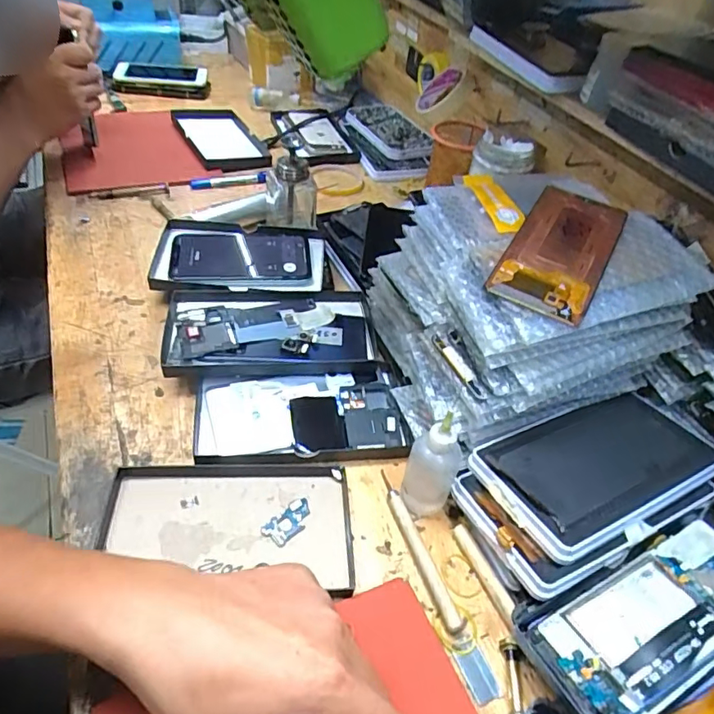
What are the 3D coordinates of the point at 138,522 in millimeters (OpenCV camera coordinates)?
(-157, 119, 386)

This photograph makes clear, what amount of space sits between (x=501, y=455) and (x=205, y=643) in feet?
0.820

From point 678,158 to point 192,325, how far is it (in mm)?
444

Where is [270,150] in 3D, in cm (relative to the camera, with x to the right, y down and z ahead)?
(-13.9, -33.4, 86.8)

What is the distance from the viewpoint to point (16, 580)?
0.867 ft

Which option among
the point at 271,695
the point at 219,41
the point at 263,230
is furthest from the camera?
the point at 219,41

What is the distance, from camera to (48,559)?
278 millimetres

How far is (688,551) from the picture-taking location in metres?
0.359

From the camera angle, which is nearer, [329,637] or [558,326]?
[329,637]

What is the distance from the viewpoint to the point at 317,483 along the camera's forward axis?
429 mm

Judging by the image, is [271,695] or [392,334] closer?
[271,695]

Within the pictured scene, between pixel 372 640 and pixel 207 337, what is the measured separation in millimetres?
295

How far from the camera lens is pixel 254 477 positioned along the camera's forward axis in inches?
16.72

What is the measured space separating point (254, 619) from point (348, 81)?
956 millimetres

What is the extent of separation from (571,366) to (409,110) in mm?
788

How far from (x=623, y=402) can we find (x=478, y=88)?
0.492m

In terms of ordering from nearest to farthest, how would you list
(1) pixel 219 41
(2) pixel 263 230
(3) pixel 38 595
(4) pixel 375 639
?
1. (3) pixel 38 595
2. (4) pixel 375 639
3. (2) pixel 263 230
4. (1) pixel 219 41

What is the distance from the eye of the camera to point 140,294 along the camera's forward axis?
579 mm

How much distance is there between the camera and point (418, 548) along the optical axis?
393mm

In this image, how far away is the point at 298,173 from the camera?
24.53 inches

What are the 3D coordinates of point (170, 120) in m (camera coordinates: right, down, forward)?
(-0.331, -0.419, 0.955)

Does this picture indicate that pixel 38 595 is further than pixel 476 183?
No

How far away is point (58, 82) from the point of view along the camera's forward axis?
2.457 feet
